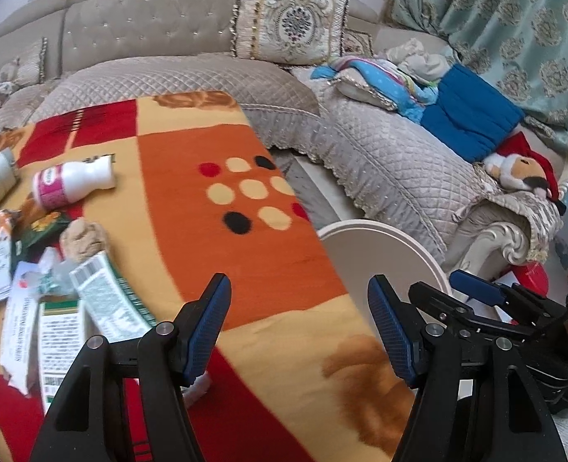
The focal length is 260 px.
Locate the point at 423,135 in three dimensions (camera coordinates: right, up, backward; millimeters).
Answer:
(529, 361, -824)

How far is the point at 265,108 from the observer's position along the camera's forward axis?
3.336 ft

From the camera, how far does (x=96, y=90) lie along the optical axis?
0.711 metres

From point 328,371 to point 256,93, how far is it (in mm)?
1054

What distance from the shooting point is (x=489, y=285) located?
165 mm

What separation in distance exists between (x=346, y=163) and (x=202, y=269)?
909mm

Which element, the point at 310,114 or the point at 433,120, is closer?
the point at 433,120

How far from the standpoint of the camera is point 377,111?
0.900 meters

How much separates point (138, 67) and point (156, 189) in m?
1.049

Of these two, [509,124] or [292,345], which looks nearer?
[292,345]

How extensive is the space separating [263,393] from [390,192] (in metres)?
0.779

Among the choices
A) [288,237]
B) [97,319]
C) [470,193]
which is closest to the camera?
[97,319]

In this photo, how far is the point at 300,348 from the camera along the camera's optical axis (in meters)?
0.190

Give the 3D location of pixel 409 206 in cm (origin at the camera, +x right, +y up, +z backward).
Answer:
(38.8, 7.3, -72.8)

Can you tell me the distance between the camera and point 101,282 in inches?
5.49

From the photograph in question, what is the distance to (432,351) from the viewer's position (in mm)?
66

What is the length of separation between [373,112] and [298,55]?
27.00 inches

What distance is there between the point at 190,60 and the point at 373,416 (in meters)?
1.406

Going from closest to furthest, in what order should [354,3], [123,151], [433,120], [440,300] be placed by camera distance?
[440,300], [123,151], [433,120], [354,3]

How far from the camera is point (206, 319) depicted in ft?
0.290

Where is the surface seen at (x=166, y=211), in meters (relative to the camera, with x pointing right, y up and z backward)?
(-0.127, 0.019, -0.256)

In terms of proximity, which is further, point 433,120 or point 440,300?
point 433,120

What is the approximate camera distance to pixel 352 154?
960 mm
